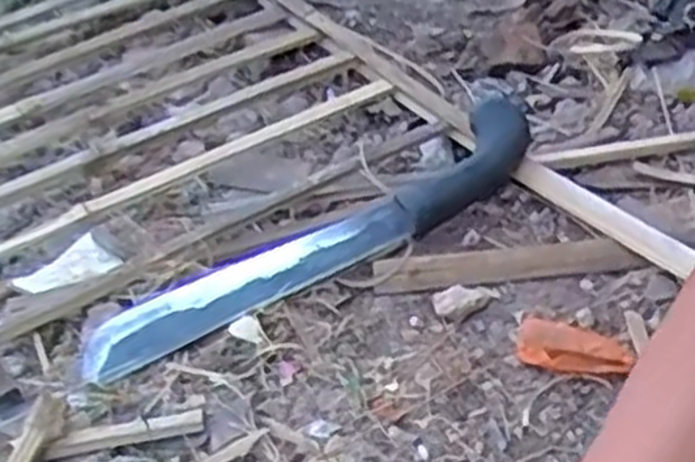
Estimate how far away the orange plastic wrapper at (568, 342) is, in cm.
65.1
